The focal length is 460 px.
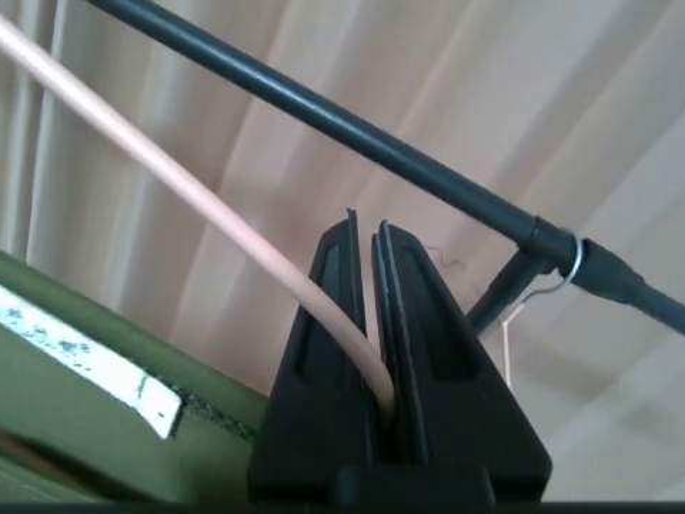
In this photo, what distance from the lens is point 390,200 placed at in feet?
1.95

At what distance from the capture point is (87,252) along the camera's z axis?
758mm

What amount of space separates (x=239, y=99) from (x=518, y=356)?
53.8 cm

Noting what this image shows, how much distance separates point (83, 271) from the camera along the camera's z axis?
30.97 inches

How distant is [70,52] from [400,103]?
42.2 cm

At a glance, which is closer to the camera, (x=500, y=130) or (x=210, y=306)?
(x=500, y=130)

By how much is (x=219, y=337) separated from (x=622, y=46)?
701 mm

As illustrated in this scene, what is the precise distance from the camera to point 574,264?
275 mm

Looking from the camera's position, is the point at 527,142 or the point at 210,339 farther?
the point at 210,339

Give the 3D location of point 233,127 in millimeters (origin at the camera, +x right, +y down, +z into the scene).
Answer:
(-138, -165, 589)

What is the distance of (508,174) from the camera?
550 millimetres

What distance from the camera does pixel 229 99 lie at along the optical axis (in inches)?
22.47

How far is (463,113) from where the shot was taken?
0.53m

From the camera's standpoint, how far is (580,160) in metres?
0.52

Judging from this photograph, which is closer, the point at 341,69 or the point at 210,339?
the point at 341,69

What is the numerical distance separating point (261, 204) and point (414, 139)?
228 mm

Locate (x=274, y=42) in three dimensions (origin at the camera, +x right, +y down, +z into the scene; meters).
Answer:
(-0.076, -0.243, 0.522)

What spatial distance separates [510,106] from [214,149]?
36.9cm

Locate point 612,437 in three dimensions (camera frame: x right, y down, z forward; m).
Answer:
(0.440, 0.293, 0.748)

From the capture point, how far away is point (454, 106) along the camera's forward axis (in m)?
0.52

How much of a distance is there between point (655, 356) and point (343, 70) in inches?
22.61
